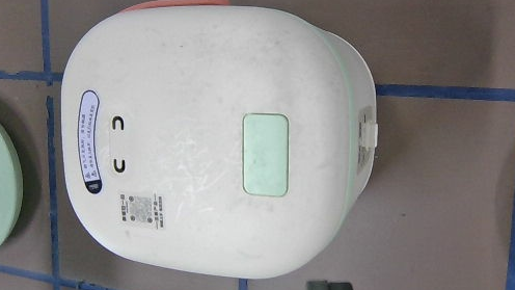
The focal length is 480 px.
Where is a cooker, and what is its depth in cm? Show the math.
Location: (219, 148)
Edges: (195, 273), (236, 7)
Apparent span = √((236 - 195)² + (273 - 7)²) = 269 px
True span ≈ 16.2 cm
Depth = focal length × true span / apparent span = 480 × 16.2 / 269 = 28.9 cm
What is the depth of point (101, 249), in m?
0.547
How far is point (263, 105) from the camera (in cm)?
25.9
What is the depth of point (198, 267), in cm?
29.6
